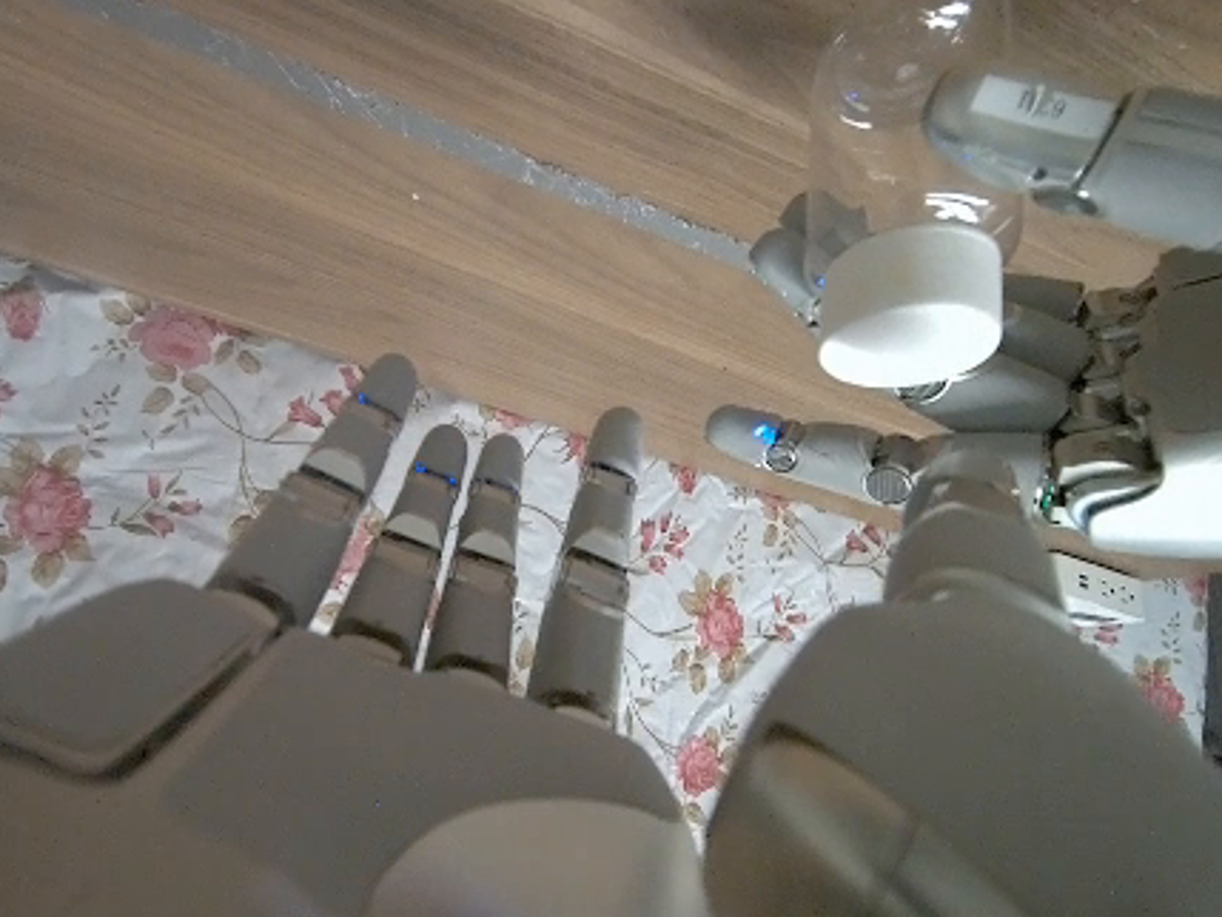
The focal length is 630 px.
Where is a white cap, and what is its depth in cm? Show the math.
Pixel: (907, 311)
Endpoints: (910, 226), (910, 385)
Span in pixels = 385 - 226 = 159 px
Physical span ≈ 3.6 cm
Distance = focal length * physical span / span in pixels = 630 * 3.6 / 159 = 14.3 cm
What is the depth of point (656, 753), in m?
0.58
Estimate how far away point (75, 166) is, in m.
0.37
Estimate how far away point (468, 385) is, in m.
0.54
